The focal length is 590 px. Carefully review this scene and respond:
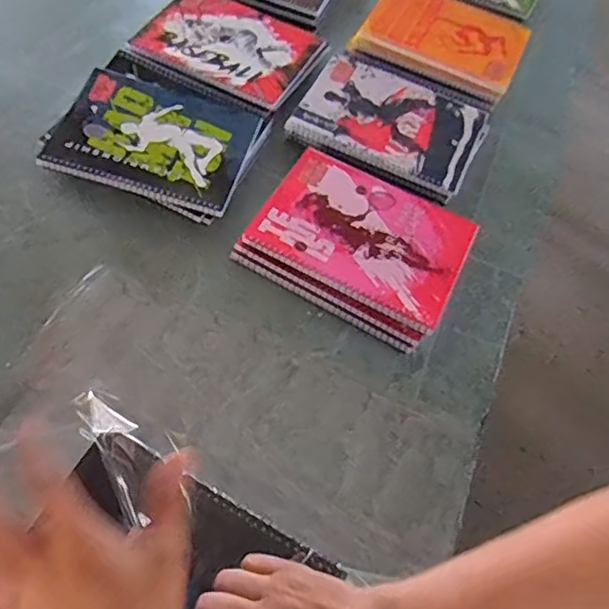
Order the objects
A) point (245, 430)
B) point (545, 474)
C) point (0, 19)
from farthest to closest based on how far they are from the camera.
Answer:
point (545, 474) > point (0, 19) > point (245, 430)

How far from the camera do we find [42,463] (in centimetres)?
31.2

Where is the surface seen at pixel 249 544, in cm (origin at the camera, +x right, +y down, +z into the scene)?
(-3.7, 15.8, 38.3)

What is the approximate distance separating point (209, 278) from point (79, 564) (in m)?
0.314

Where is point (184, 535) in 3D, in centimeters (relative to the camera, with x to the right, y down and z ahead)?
(-6.7, 12.8, 31.9)

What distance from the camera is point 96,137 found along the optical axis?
59.9 centimetres

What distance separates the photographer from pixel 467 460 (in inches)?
20.61

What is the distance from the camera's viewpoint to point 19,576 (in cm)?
28.7

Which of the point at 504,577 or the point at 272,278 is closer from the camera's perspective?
the point at 504,577

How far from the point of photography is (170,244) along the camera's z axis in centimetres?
57.6

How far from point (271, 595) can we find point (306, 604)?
0.021m

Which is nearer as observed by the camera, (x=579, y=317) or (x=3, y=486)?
(x=3, y=486)

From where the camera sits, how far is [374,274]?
567 mm

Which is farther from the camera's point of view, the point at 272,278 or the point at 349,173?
the point at 349,173

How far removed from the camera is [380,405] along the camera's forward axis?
531 mm

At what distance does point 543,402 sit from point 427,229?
1599 millimetres

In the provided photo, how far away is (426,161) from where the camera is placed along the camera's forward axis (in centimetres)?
66.3

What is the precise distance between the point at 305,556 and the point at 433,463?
16.2 centimetres

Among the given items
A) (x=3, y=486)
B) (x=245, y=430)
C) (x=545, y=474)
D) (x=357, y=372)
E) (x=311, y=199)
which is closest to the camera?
(x=3, y=486)

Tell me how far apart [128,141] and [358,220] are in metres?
0.253

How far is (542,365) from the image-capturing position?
192.9 centimetres

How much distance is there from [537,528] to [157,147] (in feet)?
1.572

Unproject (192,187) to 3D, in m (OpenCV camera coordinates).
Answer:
(-0.114, -0.118, 0.584)
